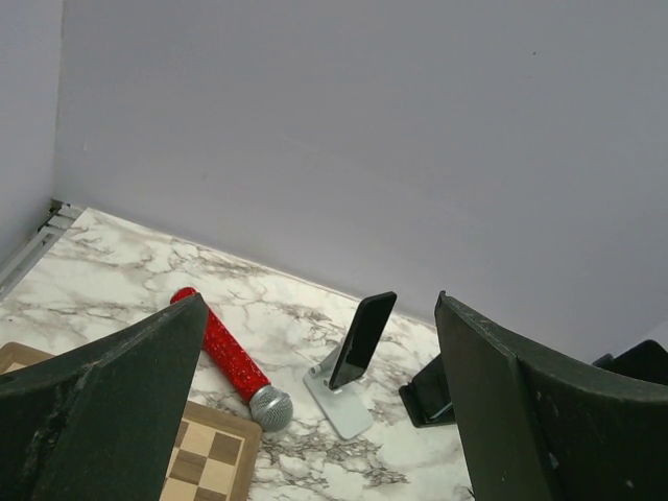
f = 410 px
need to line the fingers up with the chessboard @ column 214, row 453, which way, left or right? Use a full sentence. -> To line up with the chessboard @ column 214, row 453, the gripper must shift left.
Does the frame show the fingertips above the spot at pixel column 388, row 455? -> Yes.
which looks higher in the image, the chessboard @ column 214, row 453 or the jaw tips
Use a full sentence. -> In the image, the jaw tips appear higher than the chessboard @ column 214, row 453.
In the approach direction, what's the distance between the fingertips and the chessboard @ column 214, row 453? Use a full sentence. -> In the gripper's forward direction, the gap from the tips to the chessboard @ column 214, row 453 measures 3.6 centimetres.
